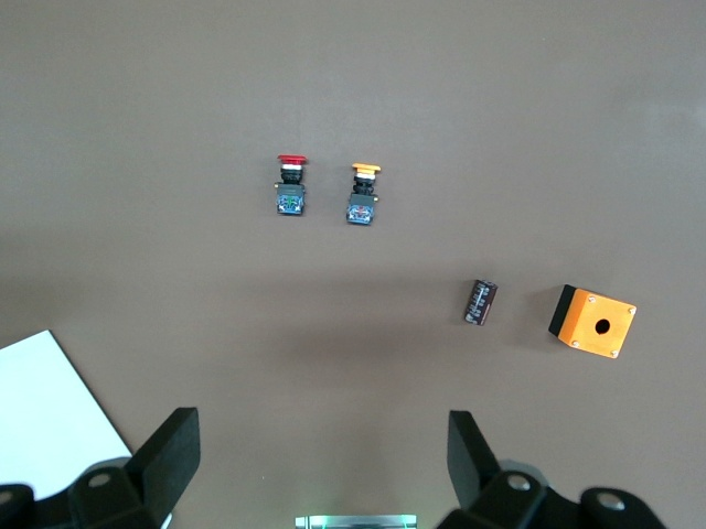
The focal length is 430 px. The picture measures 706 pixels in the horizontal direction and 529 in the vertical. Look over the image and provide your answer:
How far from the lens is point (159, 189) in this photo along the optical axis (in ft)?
1.942

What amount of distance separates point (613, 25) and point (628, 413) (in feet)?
1.877

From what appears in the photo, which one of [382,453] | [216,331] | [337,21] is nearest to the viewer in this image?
[337,21]

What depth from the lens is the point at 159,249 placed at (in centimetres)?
60.7

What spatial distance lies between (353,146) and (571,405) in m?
0.520

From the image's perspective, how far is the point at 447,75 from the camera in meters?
0.572

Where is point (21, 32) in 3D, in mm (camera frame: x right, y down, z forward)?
(-435, -304, 552)

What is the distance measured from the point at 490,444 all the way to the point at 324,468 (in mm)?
265

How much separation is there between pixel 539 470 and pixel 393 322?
1.143 feet

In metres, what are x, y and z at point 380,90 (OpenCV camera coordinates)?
(0.033, -0.237, 0.574)

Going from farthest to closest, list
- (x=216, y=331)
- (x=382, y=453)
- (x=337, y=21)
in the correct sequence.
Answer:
(x=382, y=453), (x=216, y=331), (x=337, y=21)

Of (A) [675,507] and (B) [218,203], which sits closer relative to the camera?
(B) [218,203]

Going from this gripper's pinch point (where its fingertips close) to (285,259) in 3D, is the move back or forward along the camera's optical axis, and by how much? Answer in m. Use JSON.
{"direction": "forward", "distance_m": 0.450}

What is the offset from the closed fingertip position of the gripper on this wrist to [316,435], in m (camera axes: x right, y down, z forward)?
(-0.051, 0.205, 0.500)

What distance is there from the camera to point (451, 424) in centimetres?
13.9

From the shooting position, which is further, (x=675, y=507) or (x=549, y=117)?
(x=675, y=507)

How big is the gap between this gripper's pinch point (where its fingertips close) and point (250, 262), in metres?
0.475

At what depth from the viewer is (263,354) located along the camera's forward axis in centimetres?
63.9

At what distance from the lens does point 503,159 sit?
594 mm

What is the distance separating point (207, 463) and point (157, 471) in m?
0.633

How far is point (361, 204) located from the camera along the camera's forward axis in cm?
57.5

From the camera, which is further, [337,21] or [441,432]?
[441,432]

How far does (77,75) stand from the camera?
0.563 m

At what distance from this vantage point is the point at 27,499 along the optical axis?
10.4 cm

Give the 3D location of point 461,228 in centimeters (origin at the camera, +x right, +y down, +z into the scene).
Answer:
(15.1, -5.4, 61.1)

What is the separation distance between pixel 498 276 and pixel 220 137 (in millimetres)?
440

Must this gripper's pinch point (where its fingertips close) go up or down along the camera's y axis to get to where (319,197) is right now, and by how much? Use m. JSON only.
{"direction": "up", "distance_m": 0.156}
